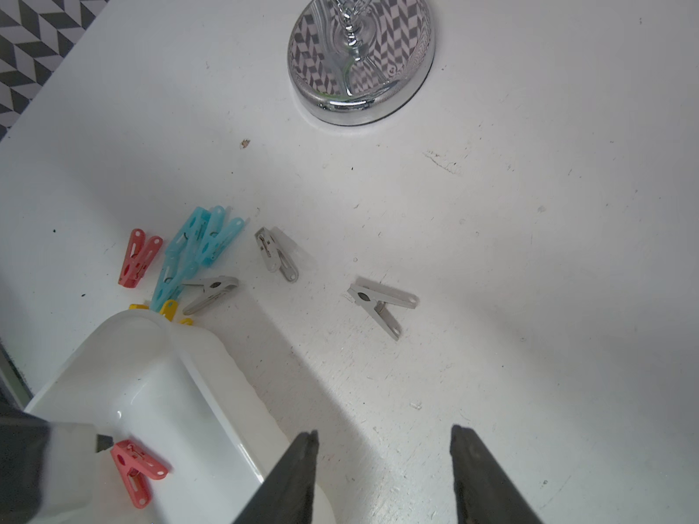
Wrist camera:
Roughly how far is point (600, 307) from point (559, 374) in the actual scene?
5.5 centimetres

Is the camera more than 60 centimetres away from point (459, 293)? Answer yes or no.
No

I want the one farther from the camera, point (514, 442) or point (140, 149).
Point (140, 149)

